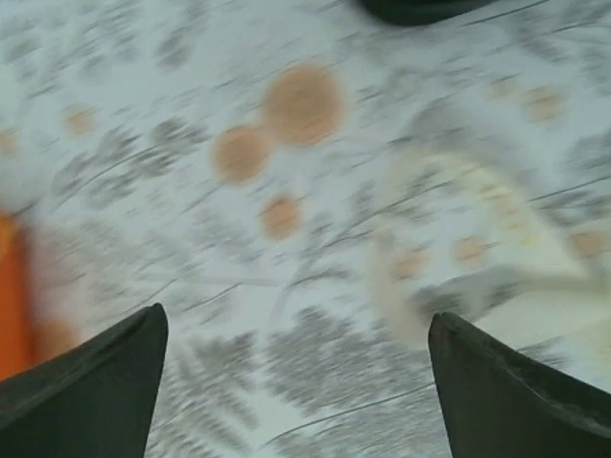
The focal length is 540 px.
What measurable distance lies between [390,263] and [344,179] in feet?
0.15

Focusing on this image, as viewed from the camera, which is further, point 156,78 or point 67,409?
point 156,78

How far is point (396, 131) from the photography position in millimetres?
249

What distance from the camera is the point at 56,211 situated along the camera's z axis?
0.32m

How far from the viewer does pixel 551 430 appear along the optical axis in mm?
76

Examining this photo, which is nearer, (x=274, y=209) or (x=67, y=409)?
(x=67, y=409)

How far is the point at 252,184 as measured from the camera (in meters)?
0.28

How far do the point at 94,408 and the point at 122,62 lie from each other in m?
0.24

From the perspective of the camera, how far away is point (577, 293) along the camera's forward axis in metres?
0.23

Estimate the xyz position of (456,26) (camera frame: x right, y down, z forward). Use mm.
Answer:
(65, -88, 236)

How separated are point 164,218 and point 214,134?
5.5 cm

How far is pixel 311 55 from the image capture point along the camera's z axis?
0.848ft

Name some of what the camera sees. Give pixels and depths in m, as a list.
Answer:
- ribbon [491,194]: 0.237 m

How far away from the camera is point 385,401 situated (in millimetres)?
263

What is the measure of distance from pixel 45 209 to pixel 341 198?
18.5cm

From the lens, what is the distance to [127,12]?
0.29 m

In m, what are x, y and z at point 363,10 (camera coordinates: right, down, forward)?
(0.025, -0.095, 0.237)

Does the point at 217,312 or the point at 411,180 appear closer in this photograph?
the point at 411,180
